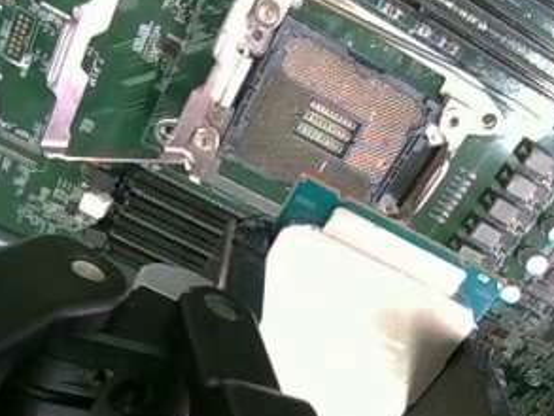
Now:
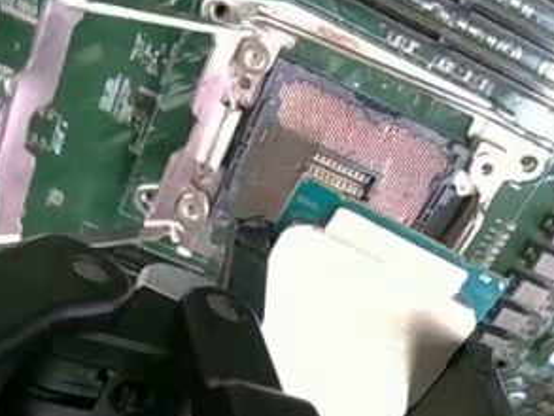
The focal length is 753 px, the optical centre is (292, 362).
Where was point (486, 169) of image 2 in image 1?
[454, 122]
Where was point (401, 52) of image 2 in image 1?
[388, 18]
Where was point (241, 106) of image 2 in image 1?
[252, 55]
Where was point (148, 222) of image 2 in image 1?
[166, 148]
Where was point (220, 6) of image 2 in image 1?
out of view
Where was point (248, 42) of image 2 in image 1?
out of view
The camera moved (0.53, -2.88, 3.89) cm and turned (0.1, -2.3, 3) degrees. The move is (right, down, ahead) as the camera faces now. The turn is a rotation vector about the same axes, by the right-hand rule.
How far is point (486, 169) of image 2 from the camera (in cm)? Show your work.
Same point in image 1: (454, 122)
Lens distortion: small
Corrected for the turn = (454, 122) rotated by (-0.1, 2.3, -3) degrees = (473, 112)
Parallax in y = 112 - 169 = -57 px
Pixels from centre = 112 - 362 = -250 px
Depth = (focal length * move down - pixels from centre * move ahead) / parallax = (753 * (-2.88) - (-250) * 3.89) / (-57) = (-2168.64 - (-972.5)) / (-57) = -1196.14 / (-57) = 21.0 cm
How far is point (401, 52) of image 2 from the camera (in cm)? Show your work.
Same point in image 1: (388, 18)
Lens distortion: small
Corrected for the turn = (388, 18) rotated by (-0.1, 2.3, -3) degrees = (401, 12)
Parallax in y = 12 - 52 = -40 px
Pixels from centre = 12 - 362 = -350 px
Depth = (focal length * move down - pixels from centre * move ahead) / parallax = (753 * (-2.88) - (-350) * 3.89) / (-40) = (-2168.64 - (-1361.5)) / (-40) = -807.14 / (-40) = 20.2 cm
